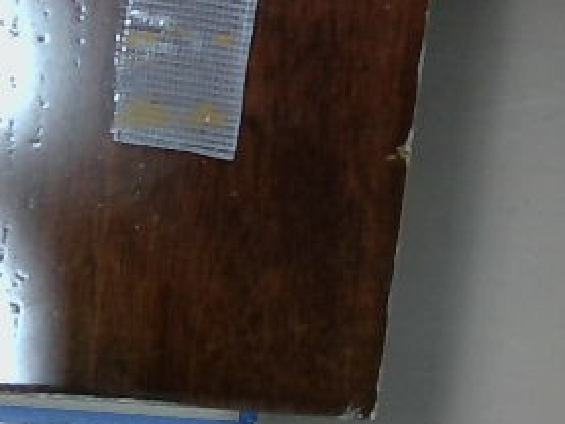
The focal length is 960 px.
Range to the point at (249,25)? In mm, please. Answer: Depth: 227 millimetres.
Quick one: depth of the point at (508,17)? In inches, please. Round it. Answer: Close to 17 inches.
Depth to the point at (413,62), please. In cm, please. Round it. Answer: The depth is 23 centimetres.
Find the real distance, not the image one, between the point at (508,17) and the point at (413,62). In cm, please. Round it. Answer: Straight line: 22 centimetres.
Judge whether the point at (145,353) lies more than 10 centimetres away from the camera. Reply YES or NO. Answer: YES.
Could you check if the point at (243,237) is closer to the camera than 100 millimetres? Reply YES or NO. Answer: NO.
